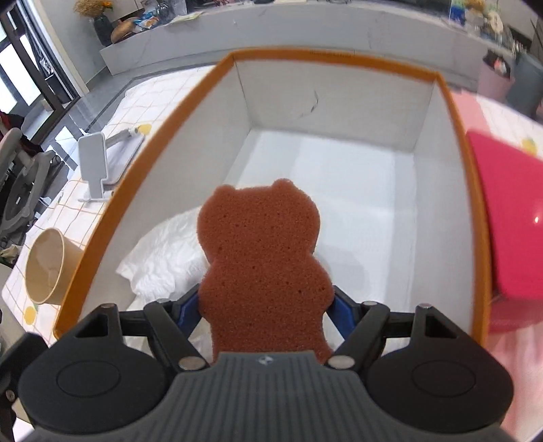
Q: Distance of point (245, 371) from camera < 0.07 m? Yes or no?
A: yes
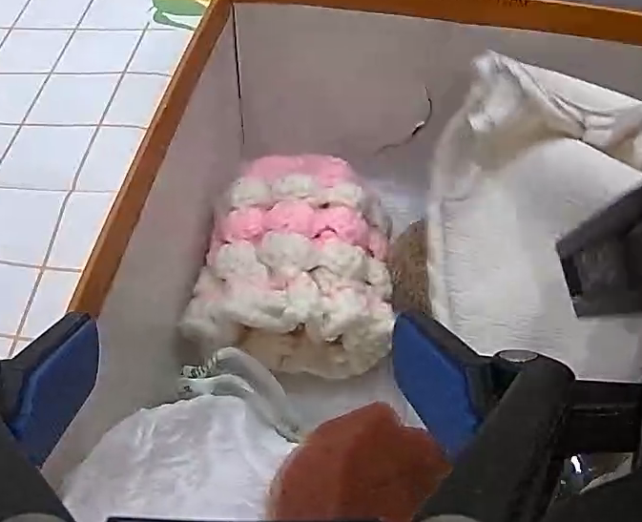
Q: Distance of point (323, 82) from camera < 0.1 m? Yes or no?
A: no
